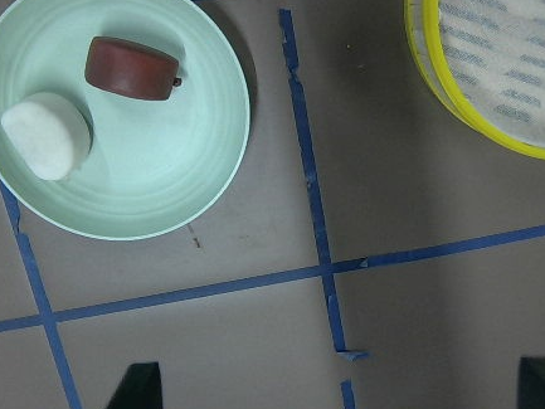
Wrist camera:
Prompt: For a grab at the centre of this view, which way should the robot correct to get the reddish-brown bun located at <135, 67>, left or right?
Response: left

Prompt: Suppose the robot is aiming for the reddish-brown bun located at <135, 67> but is positioned above the white bun located at <48, 136> by mistake. To fix this, should it move right or left?
Response: right

